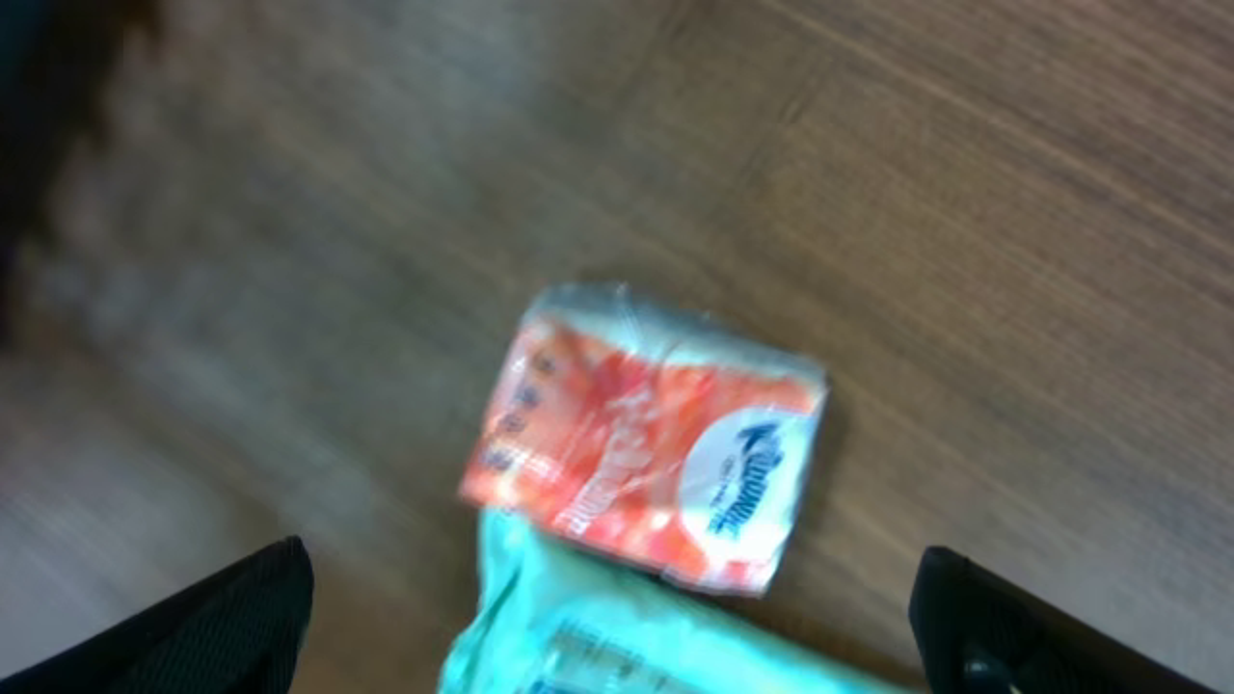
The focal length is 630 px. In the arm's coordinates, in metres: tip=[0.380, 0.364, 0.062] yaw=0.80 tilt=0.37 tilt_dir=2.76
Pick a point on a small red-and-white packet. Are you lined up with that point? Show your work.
Small red-and-white packet: pixel (652, 415)
Going straight down, the gripper lands at: (640, 486)
Gap right in the picture ≈ 0.002 m
Gap up in the picture ≈ 0.016 m
Picture right, in the arm's axes = (cos(yaw), sin(yaw)) = (cos(0.80), sin(0.80)) = (0.697, 0.717)
Picture up, in the arm's axes = (-sin(yaw), cos(yaw)) = (-0.717, 0.697)
Move = gap right × picture right + gap up × picture up = 0.002 × (0.697, 0.717) + 0.016 × (-0.717, 0.697) = (-0.010, 0.013) m
Target = tip + move = (0.380, 0.364) + (-0.010, 0.013) = (0.370, 0.377) m
Distance to move = √((-0.010)² + 0.013²) = 0.016 m
Lined up (within 0.02 m)? 0.016 < 0.02, so yes
